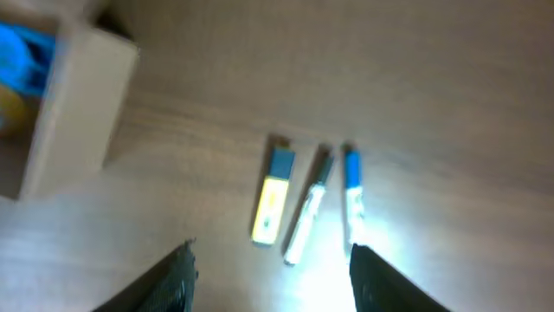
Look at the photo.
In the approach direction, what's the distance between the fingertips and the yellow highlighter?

about 18.6 cm

